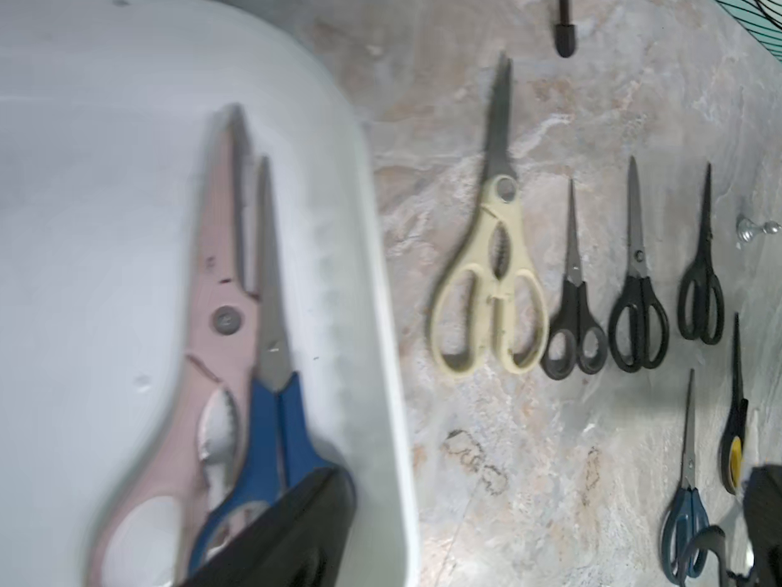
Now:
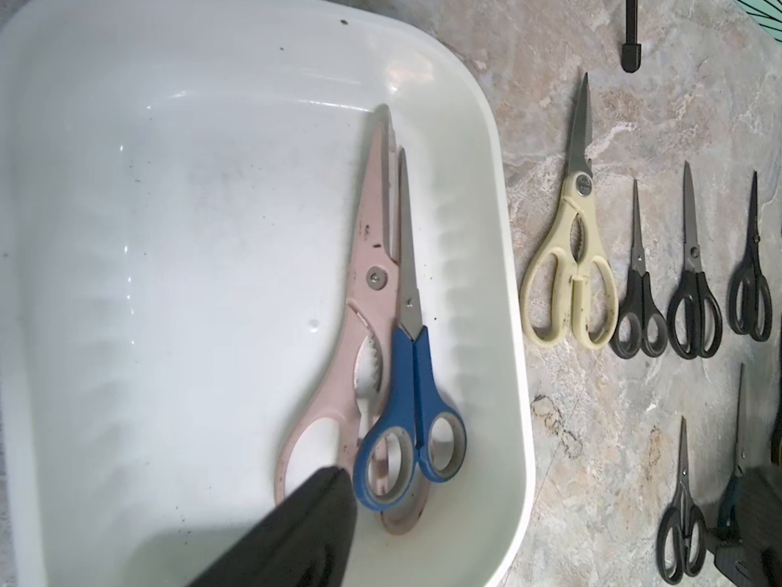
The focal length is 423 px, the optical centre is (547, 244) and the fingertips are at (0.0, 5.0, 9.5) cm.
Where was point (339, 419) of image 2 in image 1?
[179, 496]
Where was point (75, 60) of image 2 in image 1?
out of view
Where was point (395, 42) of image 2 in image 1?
[209, 27]
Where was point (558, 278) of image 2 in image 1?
[475, 297]
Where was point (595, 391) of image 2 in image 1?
[522, 417]
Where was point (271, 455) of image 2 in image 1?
[82, 552]
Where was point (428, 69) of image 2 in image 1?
[272, 58]
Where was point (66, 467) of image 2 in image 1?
out of view
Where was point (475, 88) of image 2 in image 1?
[328, 81]
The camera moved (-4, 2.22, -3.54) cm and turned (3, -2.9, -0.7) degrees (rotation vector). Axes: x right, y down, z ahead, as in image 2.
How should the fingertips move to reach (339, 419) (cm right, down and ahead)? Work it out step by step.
Same point in image 1: (179, 496)
Lens distortion: small
With the camera's turn undone = (179, 496) rotated by (-3, 2.9, 0.7) degrees = (201, 511)
Shift in x = 201 - 339 = -138 px
Pixels from centre = 201 - 547 = -346 px
Depth = (focal length × move right - pixels from centre × move ahead) / shift = (423 × (-4) - (-346) × (-3.54)) / (-138) = (-1692 - 1224.84) / (-138) = -2916.84 / (-138) = 21.1 cm
Right of the camera ≈ -10.4 cm
Down from the camera ≈ 8.2 cm
From the fingertips = (right, down, depth) - fingertips = (-10.4, 8.2, 21.1) - (0.0, 5.0, 9.5) = (-10.4, 3.2, 11.6) cm
Between the fingers? no
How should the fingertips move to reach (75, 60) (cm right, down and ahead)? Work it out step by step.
Same point in image 1: out of view, so can't triangulate
Depth by eye ≈ 14.4 cm
Right of the camera ≈ -16.2 cm
Down from the camera ≈ -5.9 cm
From the fingertips = (right, down, depth) - fingertips = (-16.2, -5.9, 14.4) - (0.0, 5.0, 9.5) = (-16.2, -10.9, 4.9) cm
Between the fingers? no
